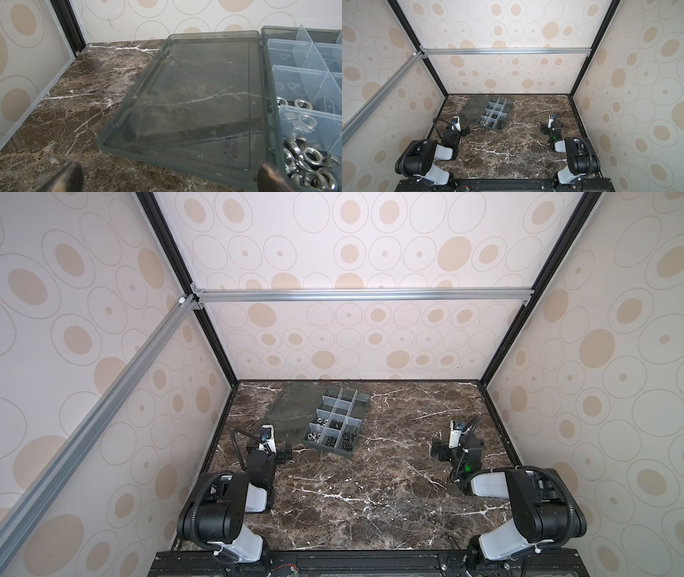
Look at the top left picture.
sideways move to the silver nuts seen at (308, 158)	right by 15.2 centimeters
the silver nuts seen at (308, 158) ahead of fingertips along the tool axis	6.8 centimeters
